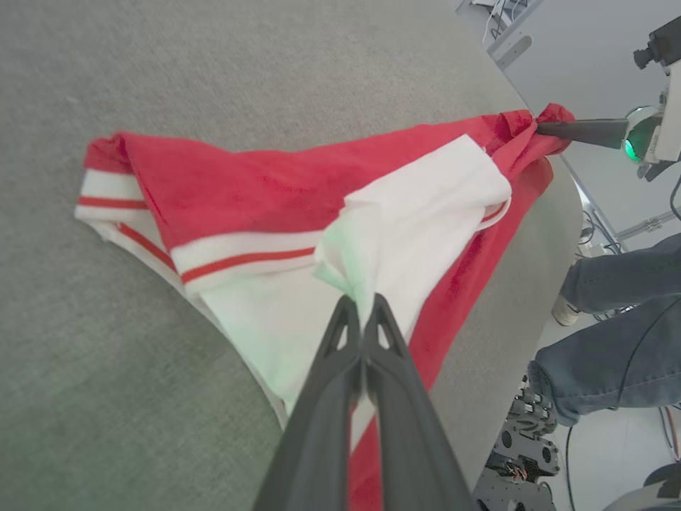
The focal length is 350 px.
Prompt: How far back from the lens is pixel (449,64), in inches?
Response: approximately 16.3 in

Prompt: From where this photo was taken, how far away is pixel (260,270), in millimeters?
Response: approximately 171 mm

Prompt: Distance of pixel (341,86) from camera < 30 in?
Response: yes

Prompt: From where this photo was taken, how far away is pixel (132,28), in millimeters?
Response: approximately 211 mm

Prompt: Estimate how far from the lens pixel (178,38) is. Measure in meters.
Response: approximately 0.224 m

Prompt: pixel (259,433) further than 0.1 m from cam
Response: yes

